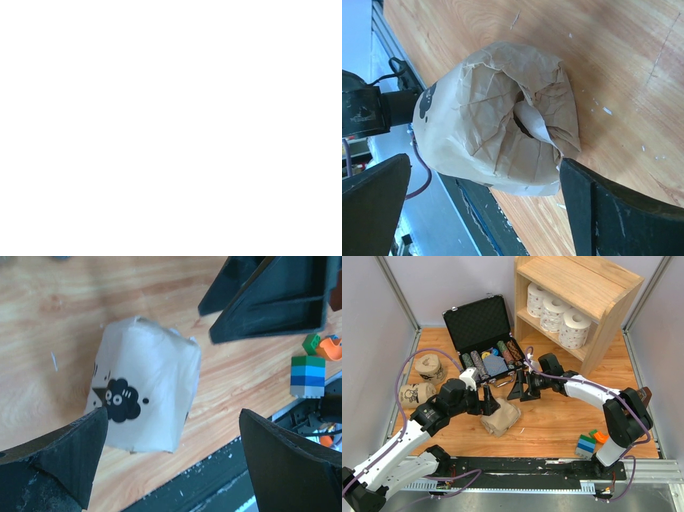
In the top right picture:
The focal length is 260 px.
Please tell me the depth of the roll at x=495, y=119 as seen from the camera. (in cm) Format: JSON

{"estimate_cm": 17.1}

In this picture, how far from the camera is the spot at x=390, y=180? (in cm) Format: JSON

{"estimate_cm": 11.8}

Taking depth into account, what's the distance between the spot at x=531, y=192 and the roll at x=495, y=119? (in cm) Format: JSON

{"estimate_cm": 7.0}

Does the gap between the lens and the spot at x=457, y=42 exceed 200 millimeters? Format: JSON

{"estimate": true}

